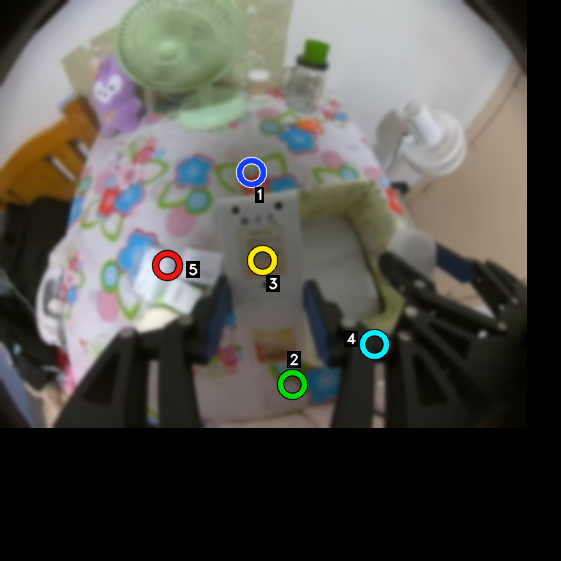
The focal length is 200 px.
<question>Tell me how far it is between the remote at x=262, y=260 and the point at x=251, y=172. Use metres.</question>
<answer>0.270 meters</answer>
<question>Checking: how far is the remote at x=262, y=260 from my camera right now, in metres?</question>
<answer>0.110 meters</answer>
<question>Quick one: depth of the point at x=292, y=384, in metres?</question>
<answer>0.227 meters</answer>
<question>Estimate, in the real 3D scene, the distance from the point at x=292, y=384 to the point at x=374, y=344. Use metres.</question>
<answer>0.239 meters</answer>
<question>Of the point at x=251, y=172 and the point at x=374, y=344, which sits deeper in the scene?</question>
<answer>the point at x=251, y=172</answer>
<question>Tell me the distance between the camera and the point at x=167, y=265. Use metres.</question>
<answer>0.261 meters</answer>
